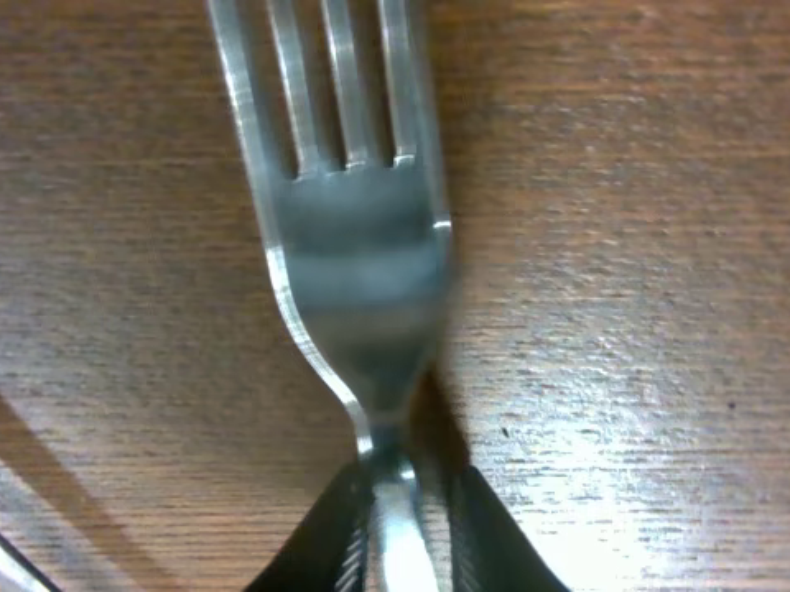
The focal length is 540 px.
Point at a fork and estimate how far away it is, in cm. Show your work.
Location: (353, 214)
Opposite edges: (279, 304), (451, 266)
Span in pixels = sqrt((451 - 279)^2 + (304 - 266)^2) = 176 px
True span: about 2.8 cm
Distance = focal length * true span / span in pixels = 540 * 2.8 / 176 = 8.6 cm
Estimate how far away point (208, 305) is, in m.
0.086
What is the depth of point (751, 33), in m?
0.075
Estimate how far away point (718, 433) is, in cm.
9.5
